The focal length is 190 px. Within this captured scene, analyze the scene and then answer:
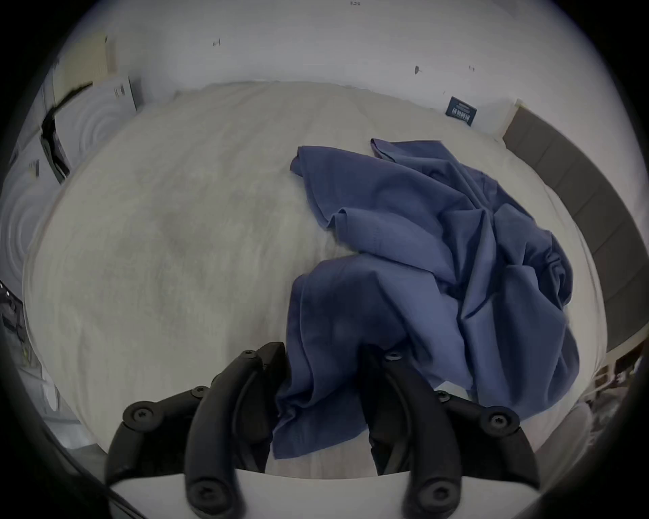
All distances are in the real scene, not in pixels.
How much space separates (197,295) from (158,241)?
0.211ft

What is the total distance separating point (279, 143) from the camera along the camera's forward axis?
195 mm

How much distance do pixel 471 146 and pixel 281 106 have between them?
18.83 inches

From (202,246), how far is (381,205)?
0.575 feet

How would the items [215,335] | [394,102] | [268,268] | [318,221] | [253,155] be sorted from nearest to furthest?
[215,335], [268,268], [318,221], [253,155], [394,102]

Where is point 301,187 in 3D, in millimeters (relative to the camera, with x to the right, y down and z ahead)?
(-22, -66, 165)

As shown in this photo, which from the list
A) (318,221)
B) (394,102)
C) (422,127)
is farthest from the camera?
(394,102)

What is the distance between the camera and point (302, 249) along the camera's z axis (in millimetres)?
134

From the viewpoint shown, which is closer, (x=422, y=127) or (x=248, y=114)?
(x=248, y=114)

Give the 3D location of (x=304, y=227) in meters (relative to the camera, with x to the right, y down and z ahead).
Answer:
(-0.016, -0.025, 0.143)

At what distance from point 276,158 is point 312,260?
0.402 feet

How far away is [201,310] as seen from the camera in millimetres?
103

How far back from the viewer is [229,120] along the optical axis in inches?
8.75

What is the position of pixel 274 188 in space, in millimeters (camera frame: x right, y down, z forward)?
(-44, -63, 157)

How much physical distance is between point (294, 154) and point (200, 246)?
0.136 metres

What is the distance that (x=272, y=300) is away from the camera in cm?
11.4

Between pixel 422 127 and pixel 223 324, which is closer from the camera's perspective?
pixel 223 324

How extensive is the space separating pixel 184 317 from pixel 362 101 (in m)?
0.547

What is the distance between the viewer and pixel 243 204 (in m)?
0.144

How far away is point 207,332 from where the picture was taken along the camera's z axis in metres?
0.098

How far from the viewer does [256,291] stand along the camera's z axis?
0.115 metres

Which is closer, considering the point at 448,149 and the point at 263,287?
the point at 263,287

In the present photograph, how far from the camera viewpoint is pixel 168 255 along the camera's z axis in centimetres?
11.3
